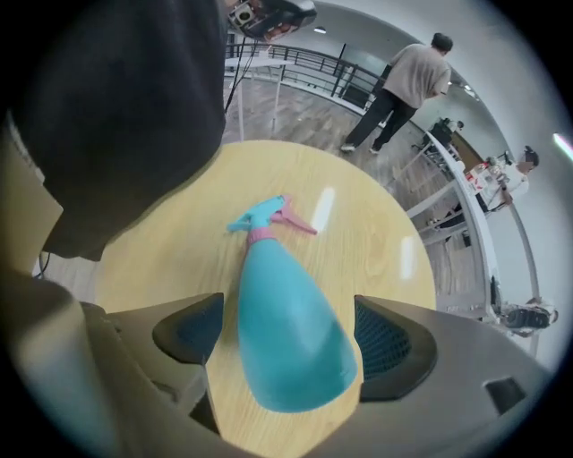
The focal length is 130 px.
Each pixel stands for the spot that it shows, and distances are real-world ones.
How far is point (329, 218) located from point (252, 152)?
20.2 centimetres

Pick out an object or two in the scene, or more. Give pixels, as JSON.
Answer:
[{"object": "teal spray bottle", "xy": [285, 304]}]

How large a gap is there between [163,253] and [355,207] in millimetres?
335

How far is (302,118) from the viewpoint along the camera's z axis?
1907 millimetres

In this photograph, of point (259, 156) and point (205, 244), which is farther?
point (259, 156)

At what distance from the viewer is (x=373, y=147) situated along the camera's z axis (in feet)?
5.93

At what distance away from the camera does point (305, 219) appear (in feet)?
0.70

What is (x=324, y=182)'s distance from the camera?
253 mm

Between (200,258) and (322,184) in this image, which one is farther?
(322,184)

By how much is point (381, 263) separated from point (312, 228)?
0.486ft

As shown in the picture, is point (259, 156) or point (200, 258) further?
point (259, 156)

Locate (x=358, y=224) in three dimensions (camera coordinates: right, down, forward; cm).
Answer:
(13.6, -0.8, 23.1)

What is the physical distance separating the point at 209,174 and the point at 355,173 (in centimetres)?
30.8

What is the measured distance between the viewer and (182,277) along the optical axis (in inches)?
5.91

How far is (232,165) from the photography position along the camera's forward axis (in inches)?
9.20

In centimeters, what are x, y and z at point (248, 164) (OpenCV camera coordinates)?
(-6.9, -12.3, 24.1)

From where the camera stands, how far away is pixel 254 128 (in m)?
1.62

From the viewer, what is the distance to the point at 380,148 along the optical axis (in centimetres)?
176.2
